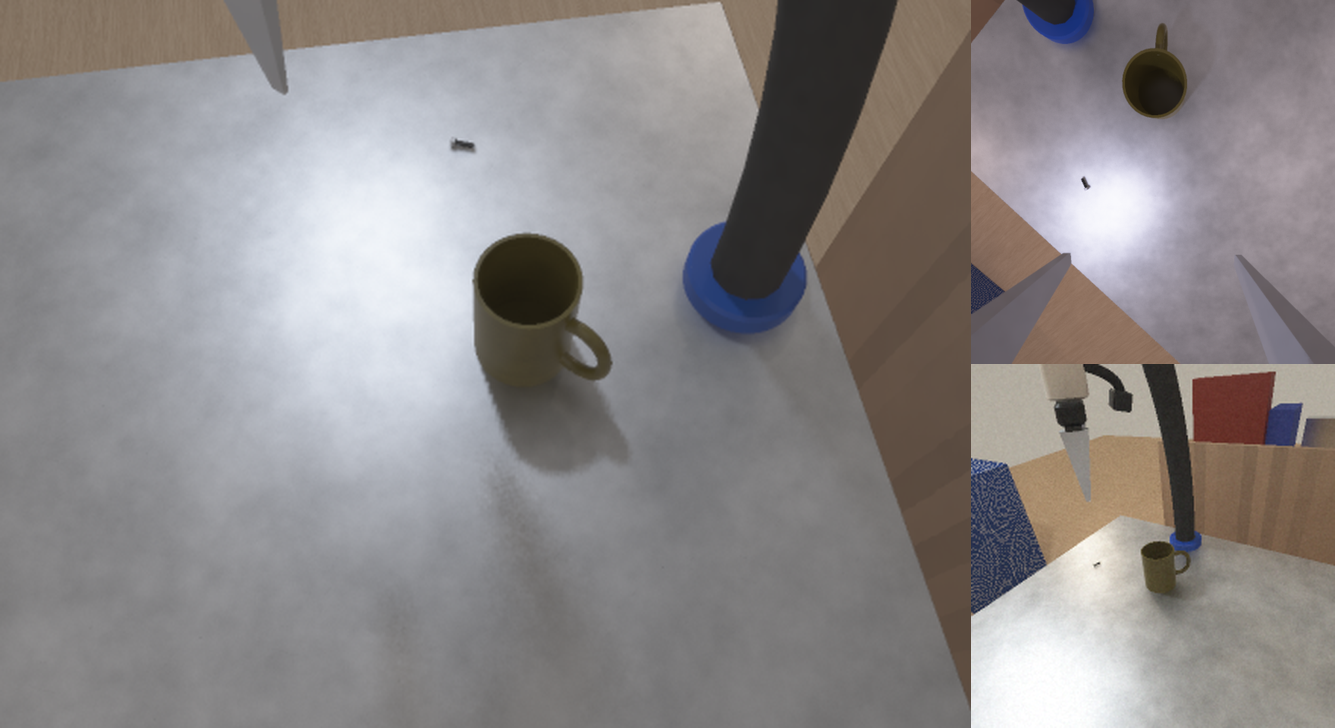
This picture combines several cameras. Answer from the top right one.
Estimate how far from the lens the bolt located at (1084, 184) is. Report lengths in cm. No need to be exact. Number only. 39
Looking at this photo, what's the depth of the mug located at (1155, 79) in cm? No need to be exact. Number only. 34
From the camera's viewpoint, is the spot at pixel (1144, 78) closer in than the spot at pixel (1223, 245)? Yes.
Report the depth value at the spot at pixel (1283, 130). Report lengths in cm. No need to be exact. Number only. 34
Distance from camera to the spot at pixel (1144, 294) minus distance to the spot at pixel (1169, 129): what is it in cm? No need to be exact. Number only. 8
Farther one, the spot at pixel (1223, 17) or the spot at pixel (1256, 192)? spot at pixel (1256, 192)
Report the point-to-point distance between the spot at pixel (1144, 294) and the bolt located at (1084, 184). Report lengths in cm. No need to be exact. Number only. 23
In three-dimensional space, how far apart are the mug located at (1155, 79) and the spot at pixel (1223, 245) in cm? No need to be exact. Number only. 29
